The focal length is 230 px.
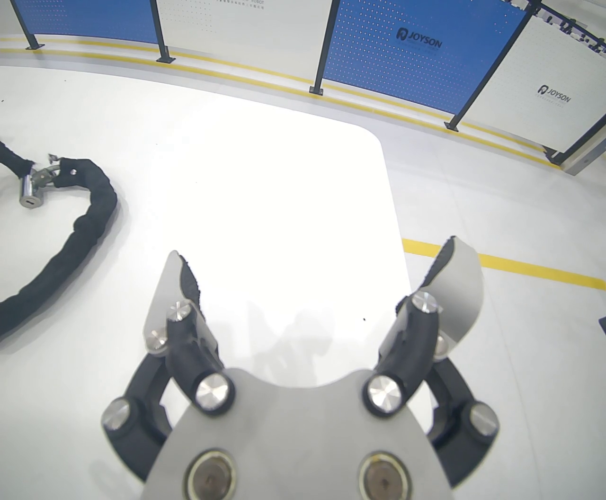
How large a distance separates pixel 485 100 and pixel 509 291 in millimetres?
1879

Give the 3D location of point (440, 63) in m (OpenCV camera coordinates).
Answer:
(1.201, -1.546, 1.860)

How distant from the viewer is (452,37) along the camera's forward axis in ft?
5.558

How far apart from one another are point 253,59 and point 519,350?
2.880 metres

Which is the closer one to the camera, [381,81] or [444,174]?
[444,174]

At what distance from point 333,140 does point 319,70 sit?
2.169m

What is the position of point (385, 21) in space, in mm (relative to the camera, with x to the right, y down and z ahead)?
(666, -1764, 1695)

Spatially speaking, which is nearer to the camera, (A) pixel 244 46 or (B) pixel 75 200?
(B) pixel 75 200

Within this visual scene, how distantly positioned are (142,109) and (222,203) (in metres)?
0.237

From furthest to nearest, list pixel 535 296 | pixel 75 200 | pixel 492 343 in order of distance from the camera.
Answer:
pixel 535 296 > pixel 492 343 > pixel 75 200

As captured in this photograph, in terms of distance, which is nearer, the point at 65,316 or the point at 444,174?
the point at 65,316

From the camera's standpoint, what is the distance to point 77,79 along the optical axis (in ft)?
1.169

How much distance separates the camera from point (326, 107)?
2.053 meters

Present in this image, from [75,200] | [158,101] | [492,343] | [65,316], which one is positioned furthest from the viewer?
[492,343]

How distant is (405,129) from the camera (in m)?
2.063

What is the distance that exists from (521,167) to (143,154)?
117.92 inches

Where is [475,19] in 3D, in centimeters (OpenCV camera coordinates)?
(133.4, -171.5, 156.1)

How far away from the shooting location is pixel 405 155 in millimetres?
1811

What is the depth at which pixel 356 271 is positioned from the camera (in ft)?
0.838

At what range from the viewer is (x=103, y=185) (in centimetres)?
22.3

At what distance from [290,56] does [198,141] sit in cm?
226.5

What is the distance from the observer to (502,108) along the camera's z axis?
2.031 m

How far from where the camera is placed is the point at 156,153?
294 mm
